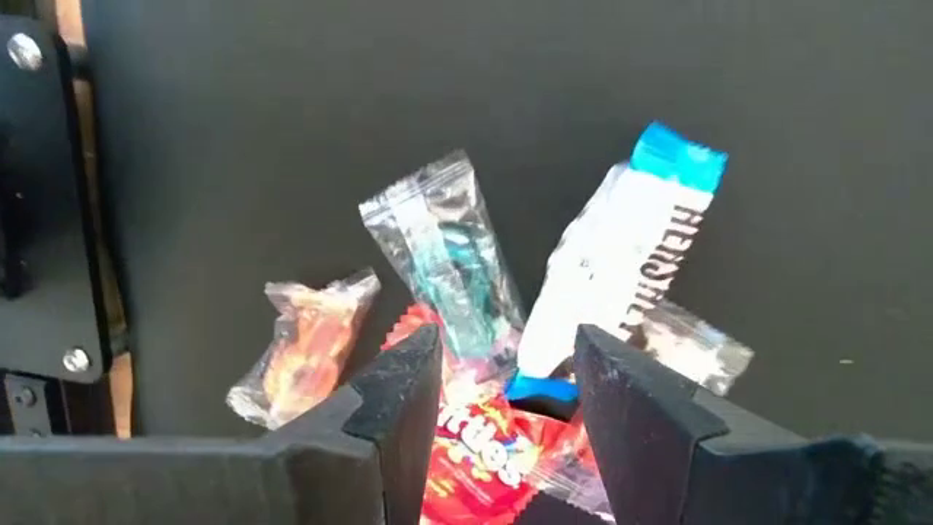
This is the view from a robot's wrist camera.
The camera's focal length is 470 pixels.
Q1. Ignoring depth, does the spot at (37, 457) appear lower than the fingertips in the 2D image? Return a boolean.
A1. True.

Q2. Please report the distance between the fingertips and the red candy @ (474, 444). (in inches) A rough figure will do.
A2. 3 in from the fingertips.

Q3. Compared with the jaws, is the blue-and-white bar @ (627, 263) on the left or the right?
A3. My answer: right.

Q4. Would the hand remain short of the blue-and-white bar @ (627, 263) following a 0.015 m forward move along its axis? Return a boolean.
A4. true

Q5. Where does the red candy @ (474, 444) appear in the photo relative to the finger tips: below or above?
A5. In the photo, the red candy @ (474, 444) is below the finger tips.

